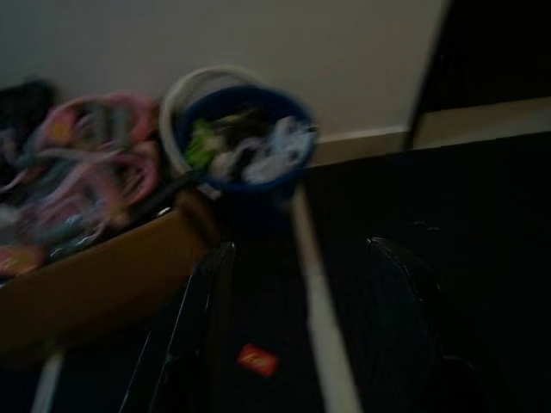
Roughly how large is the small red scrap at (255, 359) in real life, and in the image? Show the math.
True size: about 8.5 cm
Opposite edges: (240, 352), (276, 368)
Size in the image = sqrt((276 - 240)^2 + (368 - 352)^2) = 39 px
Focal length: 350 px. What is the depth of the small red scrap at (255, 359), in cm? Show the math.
Distance from the camera = focal length * true size / size in the image = 350 * 8.5 / 39 = 76.3 cm
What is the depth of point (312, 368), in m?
0.74
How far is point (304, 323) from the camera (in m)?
0.80
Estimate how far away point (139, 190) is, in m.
0.65
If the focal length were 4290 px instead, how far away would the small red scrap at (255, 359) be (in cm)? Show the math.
Distance from the camera = focal length * true size / size in the image = 4290 * 8.5 / 39 = 935.0 cm
